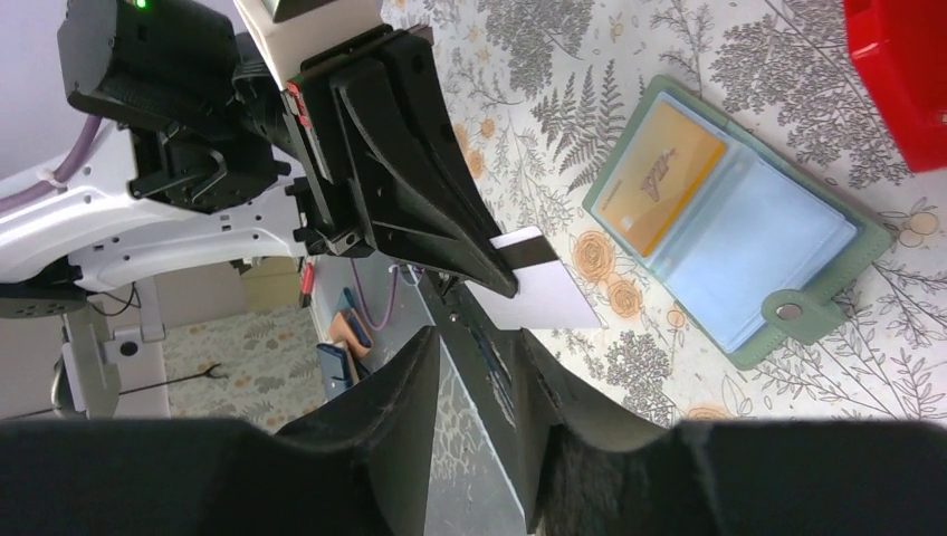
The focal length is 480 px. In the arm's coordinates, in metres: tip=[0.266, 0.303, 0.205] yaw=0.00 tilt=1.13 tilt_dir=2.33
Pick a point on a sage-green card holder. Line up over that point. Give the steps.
Sage-green card holder: pixel (751, 242)
Going straight down, the gripper lands at: (772, 274)
Gap right in the image ≈ -0.013 m
Gap up in the image ≈ 0.016 m
Image right, in the arm's axes = (cos(yaw), sin(yaw)) = (cos(0.00), sin(0.00)) = (1.000, 0.000)
Image up, in the arm's axes = (-sin(yaw), cos(yaw)) = (0.000, 1.000)
Move = gap right × image right + gap up × image up = -0.013 × (1.000, 0.000) + 0.016 × (0.000, 1.000) = (-0.013, 0.016) m
Target = tip + move = (0.266, 0.303) + (-0.013, 0.016) = (0.253, 0.319) m
Length of the move = √((-0.013)² + 0.016²) = 0.021 m
Lined up to begin with (within 0.02 m)? 0.021 ≥ 0.02, so no
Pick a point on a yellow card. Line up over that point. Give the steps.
Yellow card: pixel (676, 151)
Going straight down, the gripper lands at: (772, 274)
Gap right in the image ≈ -0.061 m
Gap up in the image ≈ 0.068 m
Image right, in the arm's axes = (cos(yaw), sin(yaw)) = (cos(0.00), sin(0.00)) = (1.000, 0.000)
Image up, in the arm's axes = (-sin(yaw), cos(yaw)) = (0.000, 1.000)
Move = gap right × image right + gap up × image up = -0.061 × (1.000, 0.000) + 0.068 × (0.000, 1.000) = (-0.061, 0.068) m
Target = tip + move = (0.266, 0.303) + (-0.061, 0.068) = (0.205, 0.371) m
Length of the move = √((-0.061)² + 0.068²) = 0.091 m
Lined up to begin with (within 0.02 m)? 0.091 ≥ 0.02, so no
